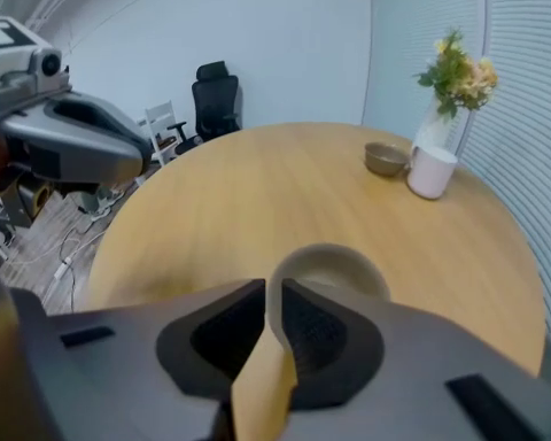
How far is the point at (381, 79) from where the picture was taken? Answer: Around 0.92 metres
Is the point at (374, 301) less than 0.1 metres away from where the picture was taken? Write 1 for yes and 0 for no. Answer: 1
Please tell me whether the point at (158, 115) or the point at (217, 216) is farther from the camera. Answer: The point at (158, 115)
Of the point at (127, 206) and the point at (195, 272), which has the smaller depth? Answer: The point at (195, 272)
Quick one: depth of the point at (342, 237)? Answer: Around 0.26 metres
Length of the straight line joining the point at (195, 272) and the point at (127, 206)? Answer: Around 0.28 metres
